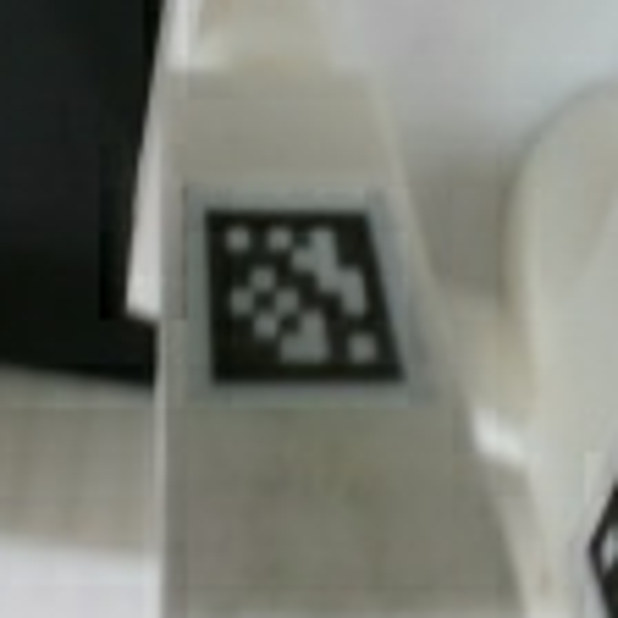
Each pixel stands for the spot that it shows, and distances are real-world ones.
Say how far the point at [400, 24] is from the point at [394, 113].
1.0cm.
camera to the point at [394, 113] distance pls
16.6cm.
Q: distance between the point at [526, 206] and the point at [377, 30]?
3.4cm.
The point at [195, 488] is how far from the point at [278, 107]?
4.5cm.
Depth to the point at [526, 206], please.
16.9cm.
What's the depth to the point at [195, 488]?
7.8cm.
Checking: how far is the point at [278, 107] from my camera right now?
11.6cm.
Give me the depth of the point at [13, 2].
15.2cm.
